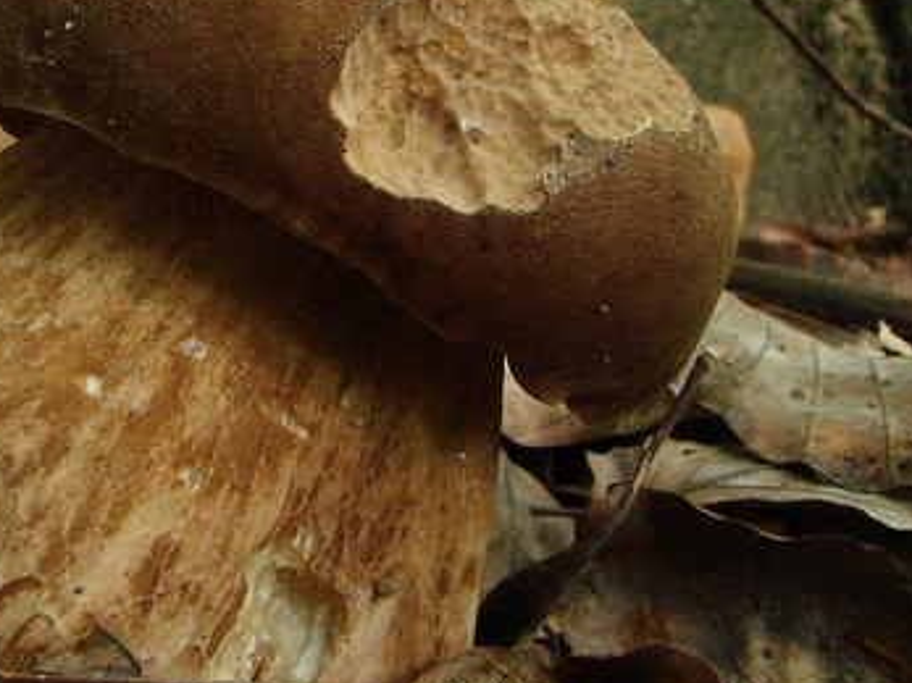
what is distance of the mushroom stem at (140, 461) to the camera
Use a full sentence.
The mushroom stem at (140, 461) sits 22.4 cm from the camera.
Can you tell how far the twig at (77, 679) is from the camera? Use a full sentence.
Relative to the camera, the twig at (77, 679) sits at a depth of 21.4 cm.
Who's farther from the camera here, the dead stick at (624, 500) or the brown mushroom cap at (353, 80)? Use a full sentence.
Between the dead stick at (624, 500) and the brown mushroom cap at (353, 80), the one lying at greater depth is the dead stick.
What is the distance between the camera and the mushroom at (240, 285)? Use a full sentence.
The range from the camera to the mushroom at (240, 285) is 23.5 cm.
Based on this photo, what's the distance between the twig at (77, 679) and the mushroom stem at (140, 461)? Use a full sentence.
Going straight from the twig at (77, 679) to the mushroom stem at (140, 461) covers 2.6 cm.
